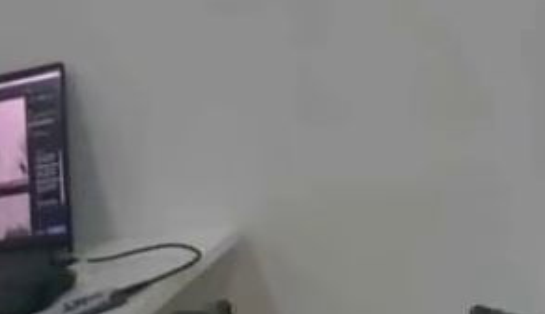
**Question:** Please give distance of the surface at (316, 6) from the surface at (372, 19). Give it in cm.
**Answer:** 7.1 centimeters

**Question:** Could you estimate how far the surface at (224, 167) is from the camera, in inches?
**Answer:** 31.9 inches

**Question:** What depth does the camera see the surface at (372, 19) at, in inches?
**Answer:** 28.6 inches

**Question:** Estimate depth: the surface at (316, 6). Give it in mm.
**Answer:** 749 millimeters

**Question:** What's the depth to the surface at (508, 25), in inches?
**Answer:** 26.6 inches

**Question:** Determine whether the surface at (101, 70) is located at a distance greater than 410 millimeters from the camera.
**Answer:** yes

